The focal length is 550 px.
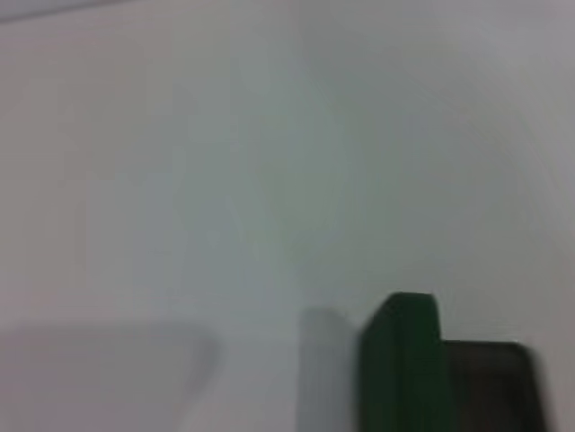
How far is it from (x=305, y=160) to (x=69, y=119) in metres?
0.14

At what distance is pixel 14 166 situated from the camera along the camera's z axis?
1.011 ft

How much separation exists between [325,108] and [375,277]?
0.11 meters

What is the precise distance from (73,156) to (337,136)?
154 millimetres

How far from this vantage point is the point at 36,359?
25.9 centimetres

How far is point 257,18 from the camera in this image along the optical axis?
1.220ft

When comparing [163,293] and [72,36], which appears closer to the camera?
[163,293]

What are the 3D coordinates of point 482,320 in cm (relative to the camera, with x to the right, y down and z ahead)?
(10.3, 5.2, 28.1)

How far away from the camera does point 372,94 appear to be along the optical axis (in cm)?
34.7

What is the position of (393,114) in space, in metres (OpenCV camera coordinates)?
(0.069, -0.064, 0.340)

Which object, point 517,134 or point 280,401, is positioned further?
point 517,134

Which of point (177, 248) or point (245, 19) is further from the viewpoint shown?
point (245, 19)

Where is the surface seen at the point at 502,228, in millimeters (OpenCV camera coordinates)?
(123, 6, 307)

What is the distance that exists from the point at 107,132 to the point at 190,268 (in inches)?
3.95

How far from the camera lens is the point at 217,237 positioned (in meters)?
0.29

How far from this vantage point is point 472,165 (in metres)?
0.33

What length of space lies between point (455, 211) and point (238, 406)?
16.0 centimetres

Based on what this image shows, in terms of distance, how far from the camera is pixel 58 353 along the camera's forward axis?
0.26m

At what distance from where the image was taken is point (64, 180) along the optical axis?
30.6 cm

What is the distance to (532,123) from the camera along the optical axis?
338 mm

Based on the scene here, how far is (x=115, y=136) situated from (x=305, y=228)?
124mm
